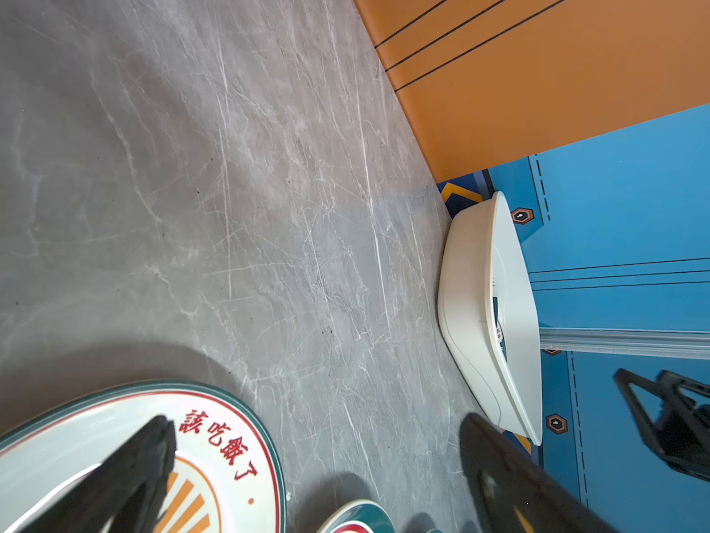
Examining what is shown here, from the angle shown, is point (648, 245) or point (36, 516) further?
point (648, 245)

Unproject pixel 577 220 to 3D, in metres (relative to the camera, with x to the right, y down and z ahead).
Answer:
(0.433, -0.085, 0.652)

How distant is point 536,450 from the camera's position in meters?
0.832

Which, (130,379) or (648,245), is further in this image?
(648,245)

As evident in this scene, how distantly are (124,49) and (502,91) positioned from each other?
1.679 feet

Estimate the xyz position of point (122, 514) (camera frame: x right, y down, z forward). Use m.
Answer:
(-0.056, 0.056, 0.066)

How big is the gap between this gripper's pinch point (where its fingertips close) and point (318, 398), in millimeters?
192

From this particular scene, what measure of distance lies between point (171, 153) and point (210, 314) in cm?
10.3

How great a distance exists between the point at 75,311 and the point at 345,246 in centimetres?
24.0

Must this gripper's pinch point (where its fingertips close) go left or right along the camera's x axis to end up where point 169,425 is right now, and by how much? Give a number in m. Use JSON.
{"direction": "left", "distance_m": 0.042}

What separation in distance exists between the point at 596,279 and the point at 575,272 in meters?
0.046

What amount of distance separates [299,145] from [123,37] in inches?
5.88

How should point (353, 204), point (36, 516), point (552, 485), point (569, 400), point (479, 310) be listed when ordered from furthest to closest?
point (569, 400) → point (479, 310) → point (353, 204) → point (36, 516) → point (552, 485)

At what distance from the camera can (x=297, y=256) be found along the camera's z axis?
0.268m

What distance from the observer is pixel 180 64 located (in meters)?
0.191

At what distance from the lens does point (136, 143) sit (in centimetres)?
16.3

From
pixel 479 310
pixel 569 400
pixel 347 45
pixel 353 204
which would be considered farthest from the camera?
pixel 569 400

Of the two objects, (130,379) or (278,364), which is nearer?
(130,379)

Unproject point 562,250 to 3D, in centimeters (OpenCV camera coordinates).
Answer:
(44.3, -3.4, 71.6)

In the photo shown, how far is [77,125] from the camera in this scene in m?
0.140

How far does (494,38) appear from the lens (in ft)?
1.460

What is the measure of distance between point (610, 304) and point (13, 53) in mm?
1040

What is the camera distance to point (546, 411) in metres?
0.871

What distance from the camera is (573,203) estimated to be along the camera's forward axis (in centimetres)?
62.4

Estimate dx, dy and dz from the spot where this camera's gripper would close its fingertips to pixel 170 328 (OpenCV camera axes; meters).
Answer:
(-0.101, -0.014, 0.078)

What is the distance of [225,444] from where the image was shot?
0.181m

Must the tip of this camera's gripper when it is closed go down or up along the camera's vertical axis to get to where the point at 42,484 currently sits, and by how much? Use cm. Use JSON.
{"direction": "down", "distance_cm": 3.9}
